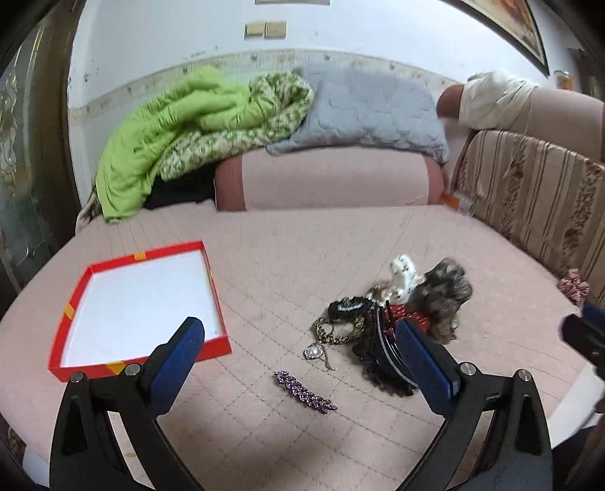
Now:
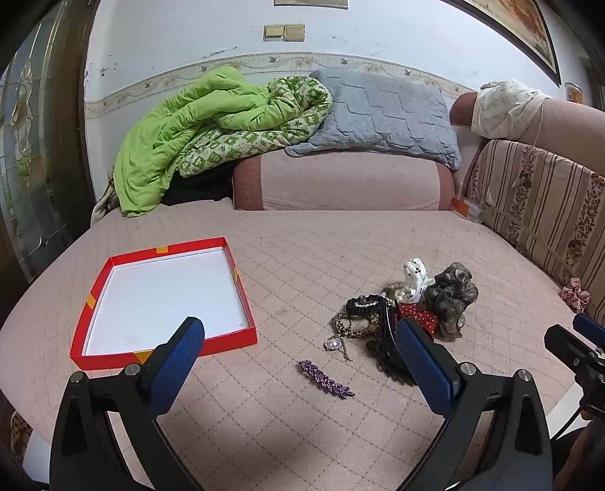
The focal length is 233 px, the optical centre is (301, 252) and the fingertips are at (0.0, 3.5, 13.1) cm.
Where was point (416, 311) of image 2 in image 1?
[406, 313]
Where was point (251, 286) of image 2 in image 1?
[227, 291]
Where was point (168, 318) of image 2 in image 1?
[144, 327]
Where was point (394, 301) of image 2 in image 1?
[382, 302]
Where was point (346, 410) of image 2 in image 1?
[328, 425]
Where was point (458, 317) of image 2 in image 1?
[452, 317]
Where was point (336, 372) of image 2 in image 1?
[316, 384]
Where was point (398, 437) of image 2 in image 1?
[387, 453]
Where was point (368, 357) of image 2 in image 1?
[353, 365]
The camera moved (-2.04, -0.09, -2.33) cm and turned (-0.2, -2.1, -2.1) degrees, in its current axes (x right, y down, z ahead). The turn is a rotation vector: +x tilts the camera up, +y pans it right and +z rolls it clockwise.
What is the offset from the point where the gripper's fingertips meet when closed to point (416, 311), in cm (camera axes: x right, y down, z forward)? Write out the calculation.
Same point in image 1: (406, 313)
Lens distortion: too large to triangulate
Depth ≈ 28.0 cm
Right of the camera ≈ 15.7 cm
Down from the camera ≈ 8.0 cm
From the fingertips = (right, down, depth) - fingertips = (15.7, 8.0, 28.0) - (0.0, 3.5, 13.1) = (15.7, 4.5, 14.9) cm
Would the fingertips close on that exact spot? no
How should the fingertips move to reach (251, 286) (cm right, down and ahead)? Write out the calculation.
Same point in image 1: (227, 291)
Lens distortion: too large to triangulate
Depth ≈ 36.7 cm
Right of the camera ≈ -8.0 cm
Down from the camera ≈ 5.5 cm
From the fingertips = (right, down, depth) - fingertips = (-8.0, 5.5, 36.7) - (0.0, 3.5, 13.1) = (-8.0, 2.0, 23.6) cm
Would the fingertips close on that exact spot? no
